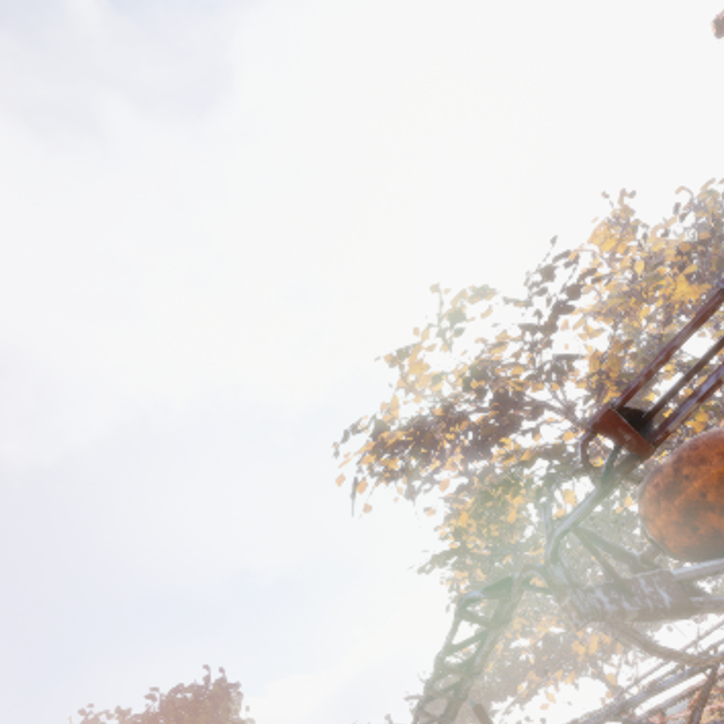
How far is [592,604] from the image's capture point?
1.87 m

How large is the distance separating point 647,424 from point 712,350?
0.95 feet

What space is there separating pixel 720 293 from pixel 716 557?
4.12ft

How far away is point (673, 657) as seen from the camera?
7.44ft

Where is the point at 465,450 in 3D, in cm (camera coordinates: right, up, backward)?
(523, -454, -3167)

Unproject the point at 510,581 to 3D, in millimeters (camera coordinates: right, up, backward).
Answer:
(581, -860, -2409)

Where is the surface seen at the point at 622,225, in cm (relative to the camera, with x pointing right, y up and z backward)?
(2119, 1062, -5251)

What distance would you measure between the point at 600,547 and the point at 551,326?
95.5ft

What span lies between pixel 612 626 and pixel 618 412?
104 cm

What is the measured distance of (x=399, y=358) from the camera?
33989mm

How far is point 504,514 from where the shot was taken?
58089 mm

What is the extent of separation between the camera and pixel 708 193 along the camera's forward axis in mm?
41511

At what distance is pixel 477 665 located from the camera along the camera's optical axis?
2.58 meters

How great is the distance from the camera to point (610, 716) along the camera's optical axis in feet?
12.2

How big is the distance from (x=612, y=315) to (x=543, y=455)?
1063 centimetres

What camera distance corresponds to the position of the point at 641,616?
1912 mm

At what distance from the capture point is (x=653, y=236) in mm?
48640

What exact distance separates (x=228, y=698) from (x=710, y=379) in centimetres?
6110
